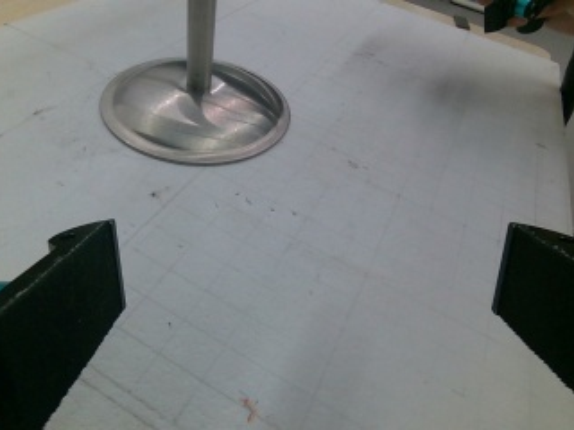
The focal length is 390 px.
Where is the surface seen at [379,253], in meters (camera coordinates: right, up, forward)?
(0.057, -0.024, 0.242)

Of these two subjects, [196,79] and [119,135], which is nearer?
[119,135]

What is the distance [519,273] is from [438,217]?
196 mm

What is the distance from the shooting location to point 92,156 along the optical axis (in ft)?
0.82

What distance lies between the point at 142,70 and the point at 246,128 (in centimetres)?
11.0

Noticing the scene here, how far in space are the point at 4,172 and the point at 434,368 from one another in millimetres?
269

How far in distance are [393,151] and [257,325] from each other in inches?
7.58

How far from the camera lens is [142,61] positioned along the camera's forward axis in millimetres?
342

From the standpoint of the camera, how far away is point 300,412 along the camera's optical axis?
0.561ft

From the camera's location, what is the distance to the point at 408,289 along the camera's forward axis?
0.749 feet

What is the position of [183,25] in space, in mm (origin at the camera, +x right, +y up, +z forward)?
(-109, 199, 403)

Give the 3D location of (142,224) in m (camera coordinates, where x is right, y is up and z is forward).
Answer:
(-0.084, -0.006, 0.222)

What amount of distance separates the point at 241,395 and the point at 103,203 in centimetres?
13.7

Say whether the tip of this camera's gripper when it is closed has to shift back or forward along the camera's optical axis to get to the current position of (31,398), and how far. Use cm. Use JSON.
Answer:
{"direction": "back", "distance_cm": 5.3}

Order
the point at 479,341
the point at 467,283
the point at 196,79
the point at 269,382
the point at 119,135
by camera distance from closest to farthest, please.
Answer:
the point at 269,382
the point at 479,341
the point at 467,283
the point at 119,135
the point at 196,79

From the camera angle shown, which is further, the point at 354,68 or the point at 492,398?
the point at 354,68

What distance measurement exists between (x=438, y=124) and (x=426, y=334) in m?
0.22

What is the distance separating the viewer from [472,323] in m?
0.22

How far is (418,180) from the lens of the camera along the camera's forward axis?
0.30 m

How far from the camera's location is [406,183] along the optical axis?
11.61 inches

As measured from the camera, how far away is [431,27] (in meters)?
0.53

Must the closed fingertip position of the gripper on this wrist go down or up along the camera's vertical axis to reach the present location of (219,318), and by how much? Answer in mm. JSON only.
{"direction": "down", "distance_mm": 44}

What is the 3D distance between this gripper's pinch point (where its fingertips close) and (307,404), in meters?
0.10

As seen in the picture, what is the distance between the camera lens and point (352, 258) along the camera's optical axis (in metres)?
0.24

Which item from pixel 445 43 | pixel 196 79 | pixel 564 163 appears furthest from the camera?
pixel 445 43

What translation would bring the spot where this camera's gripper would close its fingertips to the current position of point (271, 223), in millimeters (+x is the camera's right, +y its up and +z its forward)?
(-14, 3, 129)

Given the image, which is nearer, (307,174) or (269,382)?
(269,382)
